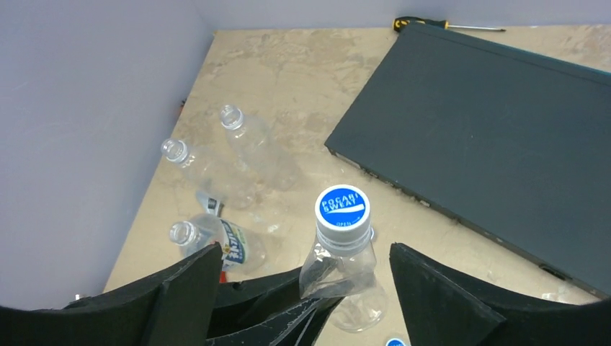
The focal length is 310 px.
- closest to lens, the point at <189, 324> or the blue-and-white bottle cap at <342, 207>: the point at <189, 324>
- the point at <454, 285>-to-point at <370, 194> depth gap: 442 mm
- direct distance the yellow-handled screwdriver at <418, 20>–the blue-and-white bottle cap at <342, 207>: 563 mm
- depth of the point at <123, 169>: 662 mm
